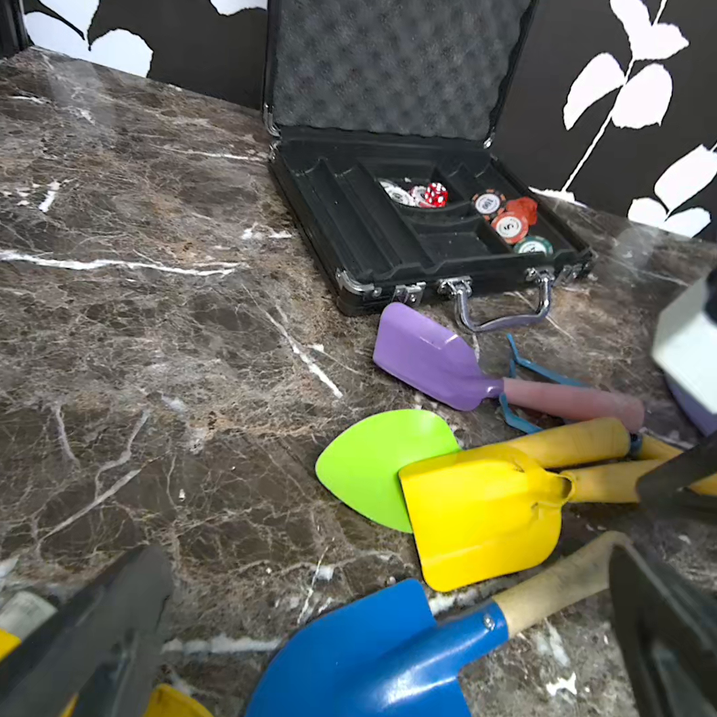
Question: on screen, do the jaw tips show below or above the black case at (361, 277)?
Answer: Below.

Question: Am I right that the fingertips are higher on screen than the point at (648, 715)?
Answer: Yes.

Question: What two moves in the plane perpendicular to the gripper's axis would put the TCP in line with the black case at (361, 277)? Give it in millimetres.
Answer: Left by 19 millimetres, down by 45 millimetres.

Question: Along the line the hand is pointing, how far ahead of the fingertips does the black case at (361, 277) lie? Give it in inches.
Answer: ~9.7 inches.

